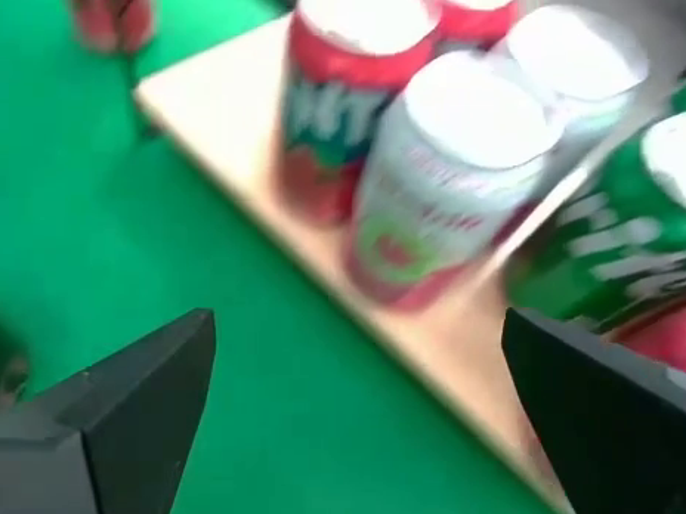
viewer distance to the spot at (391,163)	18.2 cm
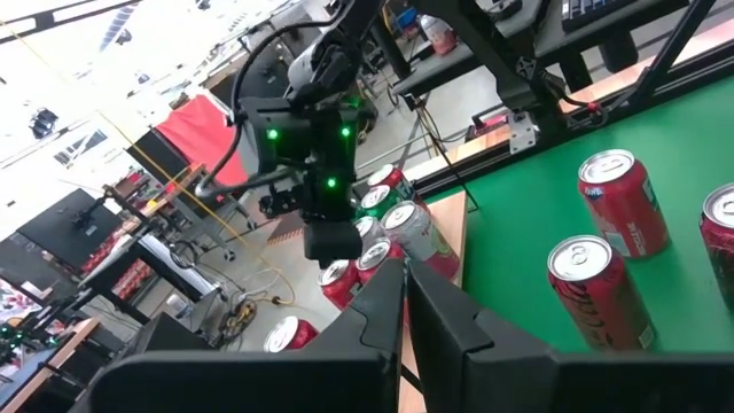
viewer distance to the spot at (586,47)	85.8 cm
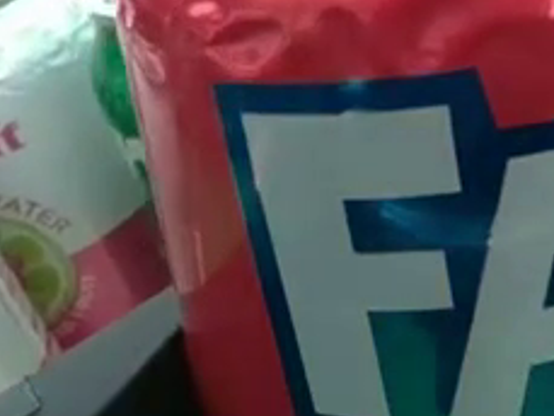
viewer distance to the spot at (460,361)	6.4 cm
